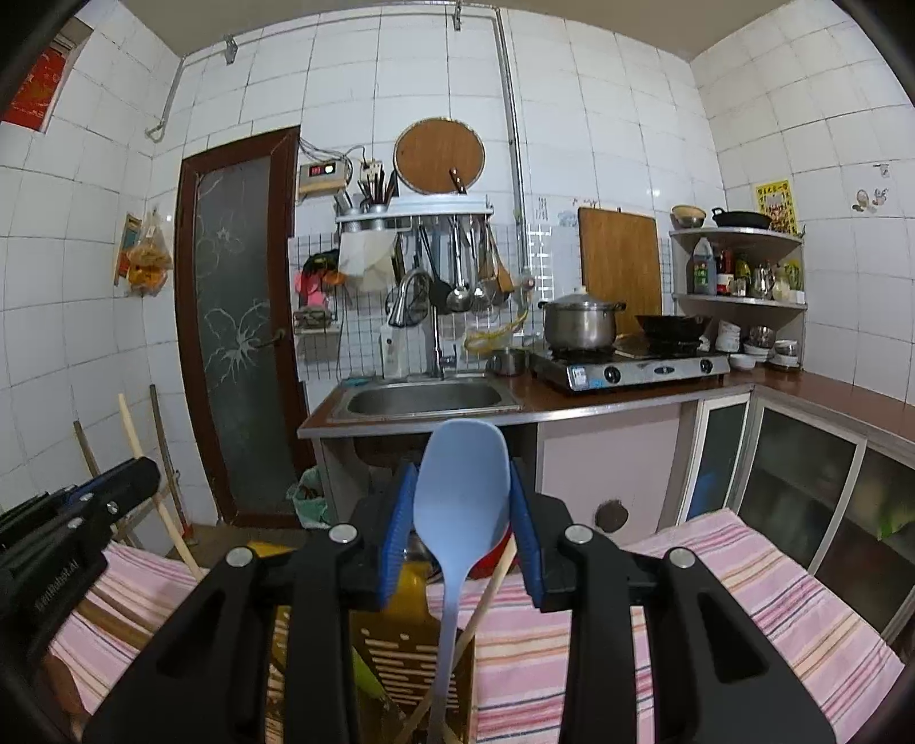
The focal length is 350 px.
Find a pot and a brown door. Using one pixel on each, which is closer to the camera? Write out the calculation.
Pot: pixel (581, 324), depth ~ 103.9 cm
Brown door: pixel (235, 321), depth ~ 129.7 cm
Compare the depths: 103.9 < 129.7
Closer: pot
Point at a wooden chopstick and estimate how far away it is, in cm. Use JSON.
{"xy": [486, 596], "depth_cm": 14.7}
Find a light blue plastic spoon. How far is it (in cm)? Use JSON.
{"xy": [461, 515], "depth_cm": 10.5}
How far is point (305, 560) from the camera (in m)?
0.066
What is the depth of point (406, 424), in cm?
84.3
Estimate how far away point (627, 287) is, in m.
1.423
